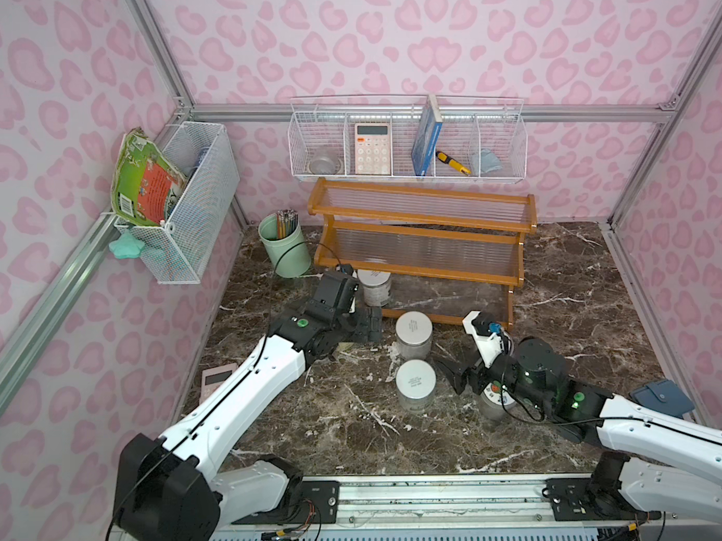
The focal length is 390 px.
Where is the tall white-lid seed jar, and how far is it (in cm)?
(414, 329), 88.1 cm
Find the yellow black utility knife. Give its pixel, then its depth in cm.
(441, 155), 100.0 cm
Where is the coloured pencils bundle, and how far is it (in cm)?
(287, 219), 100.9 cm
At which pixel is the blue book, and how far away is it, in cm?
(428, 136), 88.7 cm
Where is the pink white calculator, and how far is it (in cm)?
(372, 142), 95.6 cm
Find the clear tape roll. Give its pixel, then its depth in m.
(321, 165), 0.980 m
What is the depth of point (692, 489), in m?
0.541
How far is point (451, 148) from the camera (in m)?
1.050
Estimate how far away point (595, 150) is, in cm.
108.5
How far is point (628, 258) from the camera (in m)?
1.195
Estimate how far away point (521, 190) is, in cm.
118.6
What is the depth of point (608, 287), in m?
1.074
